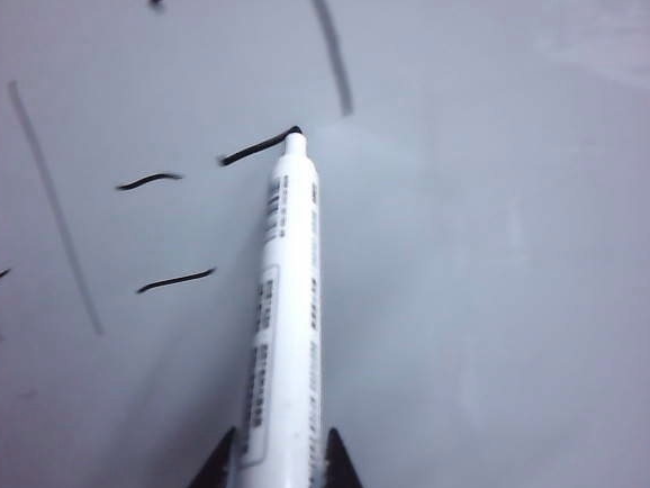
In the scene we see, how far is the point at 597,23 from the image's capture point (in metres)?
0.135

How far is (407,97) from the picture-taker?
157 mm

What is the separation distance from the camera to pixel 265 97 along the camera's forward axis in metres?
0.169

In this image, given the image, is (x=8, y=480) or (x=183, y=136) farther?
(x=8, y=480)

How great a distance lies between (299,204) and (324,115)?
4.6cm

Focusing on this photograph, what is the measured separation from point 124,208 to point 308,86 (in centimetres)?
9.1

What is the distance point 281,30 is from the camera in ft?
0.522

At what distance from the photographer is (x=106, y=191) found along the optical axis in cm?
20.2

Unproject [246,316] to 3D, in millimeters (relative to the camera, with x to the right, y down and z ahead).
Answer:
(-32, 29, 207)

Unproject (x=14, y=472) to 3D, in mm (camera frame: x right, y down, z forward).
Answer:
(-178, 131, 296)

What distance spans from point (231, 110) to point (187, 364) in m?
0.115

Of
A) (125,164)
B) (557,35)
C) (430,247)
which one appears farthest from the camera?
(125,164)

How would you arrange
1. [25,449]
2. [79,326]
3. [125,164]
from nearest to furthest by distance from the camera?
1. [125,164]
2. [79,326]
3. [25,449]

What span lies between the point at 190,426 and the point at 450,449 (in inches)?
4.67

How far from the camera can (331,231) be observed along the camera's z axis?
0.596 ft

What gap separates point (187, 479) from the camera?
0.257 metres

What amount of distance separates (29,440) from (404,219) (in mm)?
243

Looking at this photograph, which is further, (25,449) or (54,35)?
(25,449)

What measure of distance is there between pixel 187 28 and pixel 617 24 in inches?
5.01

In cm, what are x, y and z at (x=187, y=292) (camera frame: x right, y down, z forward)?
(-5.6, 2.0, 21.1)

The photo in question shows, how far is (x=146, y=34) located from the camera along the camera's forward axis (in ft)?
0.563

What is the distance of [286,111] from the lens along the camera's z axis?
169 mm

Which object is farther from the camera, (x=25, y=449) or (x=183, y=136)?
(x=25, y=449)
